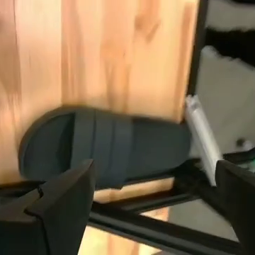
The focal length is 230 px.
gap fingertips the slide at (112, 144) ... 177 mm.
